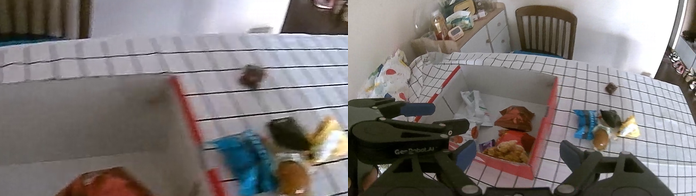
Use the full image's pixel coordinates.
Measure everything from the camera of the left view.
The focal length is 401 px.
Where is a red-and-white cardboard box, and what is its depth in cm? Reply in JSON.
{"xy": [184, 115], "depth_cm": 33.4}
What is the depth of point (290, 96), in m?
0.518
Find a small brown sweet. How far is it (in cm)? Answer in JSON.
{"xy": [252, 76], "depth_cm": 51.0}
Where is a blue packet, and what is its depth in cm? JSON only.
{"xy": [245, 158], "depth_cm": 39.5}
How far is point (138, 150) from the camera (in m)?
0.420
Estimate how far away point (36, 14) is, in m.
1.085
